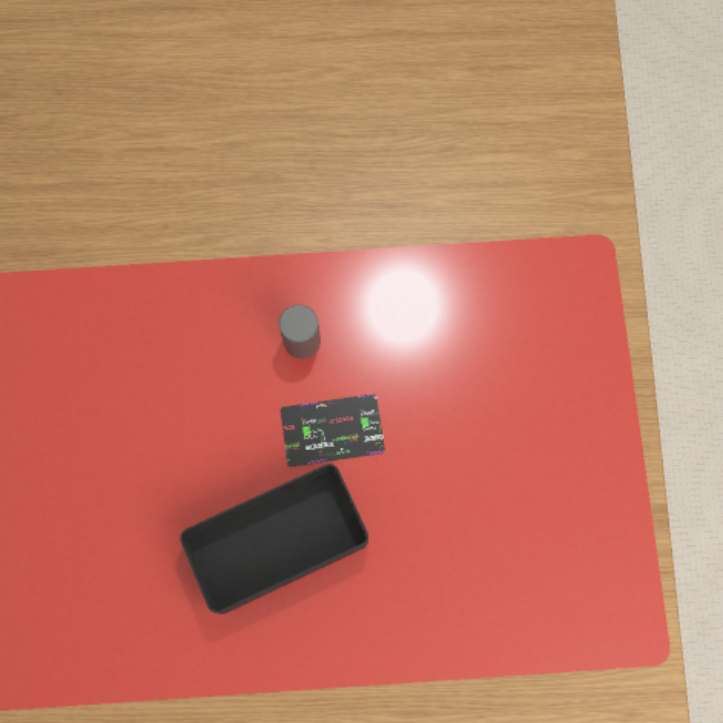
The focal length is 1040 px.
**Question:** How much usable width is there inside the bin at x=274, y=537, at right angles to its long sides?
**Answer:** 2.8 inches

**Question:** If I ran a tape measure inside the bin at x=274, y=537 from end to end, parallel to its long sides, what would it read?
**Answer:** 5.5 inches

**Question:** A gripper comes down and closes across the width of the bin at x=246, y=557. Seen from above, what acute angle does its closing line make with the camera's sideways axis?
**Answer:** 65 degrees

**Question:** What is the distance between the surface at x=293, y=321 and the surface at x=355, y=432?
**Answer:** 4.5 inches

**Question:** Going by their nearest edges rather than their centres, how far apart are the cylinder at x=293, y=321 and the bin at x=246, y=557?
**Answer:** 4.0 inches

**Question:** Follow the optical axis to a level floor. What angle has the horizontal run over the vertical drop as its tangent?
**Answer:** 15 degrees

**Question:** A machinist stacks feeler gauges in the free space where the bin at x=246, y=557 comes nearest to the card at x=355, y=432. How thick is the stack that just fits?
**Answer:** 0.3 inches

